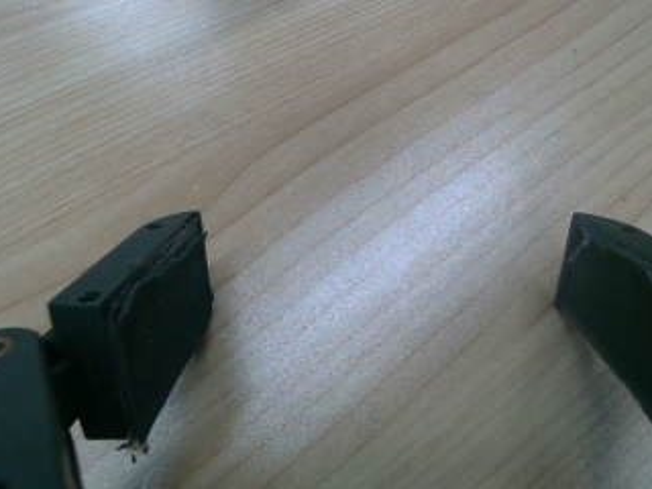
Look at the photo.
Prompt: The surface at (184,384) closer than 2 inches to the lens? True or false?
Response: false

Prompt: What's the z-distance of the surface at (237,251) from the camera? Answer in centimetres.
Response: 11.1 centimetres

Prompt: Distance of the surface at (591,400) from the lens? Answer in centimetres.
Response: 9.2 centimetres

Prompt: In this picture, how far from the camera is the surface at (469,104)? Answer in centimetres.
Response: 12.7 centimetres

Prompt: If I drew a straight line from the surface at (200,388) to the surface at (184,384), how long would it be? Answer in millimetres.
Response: 4 millimetres

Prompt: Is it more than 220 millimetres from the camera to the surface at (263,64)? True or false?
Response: false

